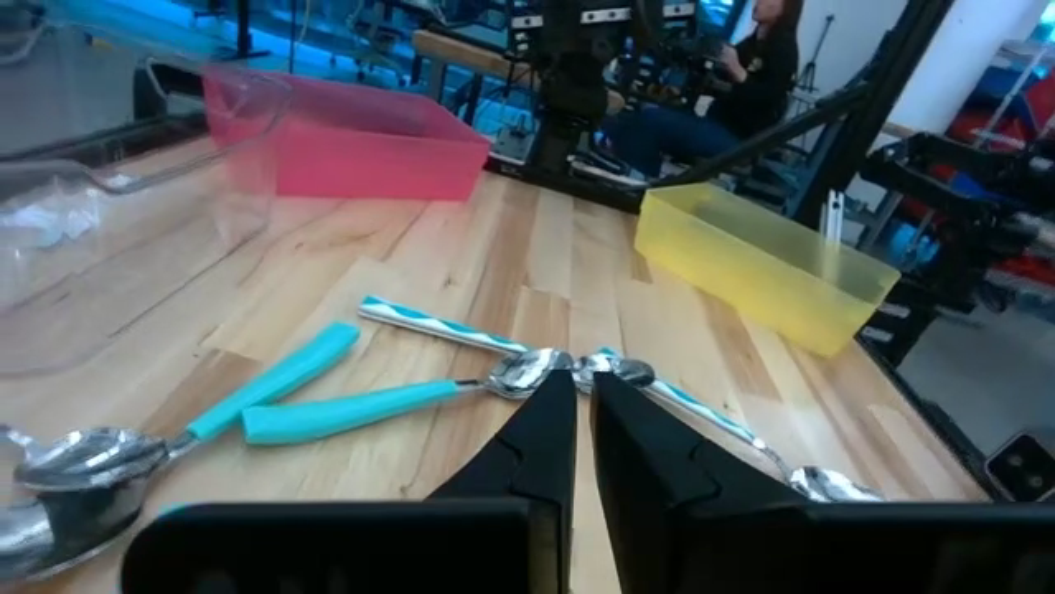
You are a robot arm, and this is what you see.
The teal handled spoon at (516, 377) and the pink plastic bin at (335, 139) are 287 mm apart.
